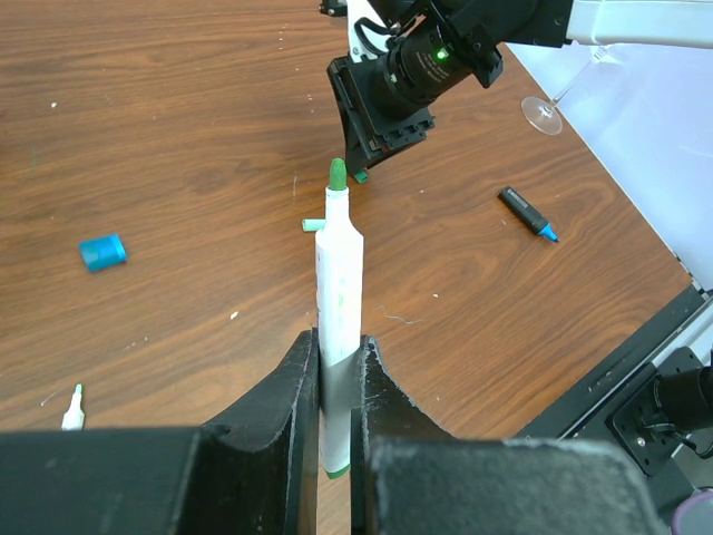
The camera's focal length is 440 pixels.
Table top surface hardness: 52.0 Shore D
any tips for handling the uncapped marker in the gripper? Keep the exposed tip clear of the table and other surfaces so it doesn't leave ink on them.
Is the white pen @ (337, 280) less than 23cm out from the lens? yes
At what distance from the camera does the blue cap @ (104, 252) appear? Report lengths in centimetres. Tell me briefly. From the lens, the blue cap @ (104, 252) is about 35.6cm away.
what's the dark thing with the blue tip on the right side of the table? a black marker with a blue tip
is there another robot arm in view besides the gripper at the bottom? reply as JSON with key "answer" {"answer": "yes"}
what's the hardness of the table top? 52.0 Shore D
